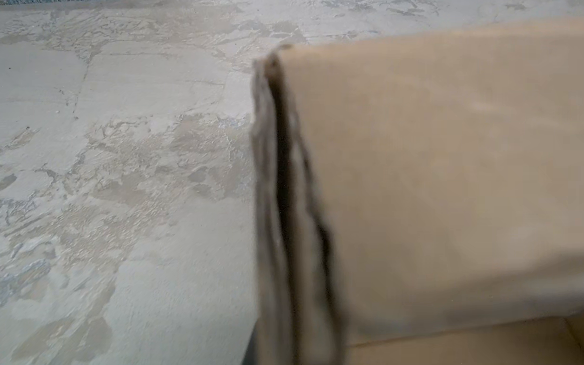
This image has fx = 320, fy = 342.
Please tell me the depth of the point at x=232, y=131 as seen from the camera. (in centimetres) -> 25.4 centimetres
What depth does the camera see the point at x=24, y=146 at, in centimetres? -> 24.1 centimetres
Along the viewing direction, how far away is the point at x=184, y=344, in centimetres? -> 16.9 centimetres
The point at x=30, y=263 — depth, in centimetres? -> 19.1 centimetres
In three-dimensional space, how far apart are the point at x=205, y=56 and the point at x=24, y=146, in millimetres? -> 171 millimetres
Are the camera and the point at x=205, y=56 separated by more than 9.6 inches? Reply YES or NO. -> YES
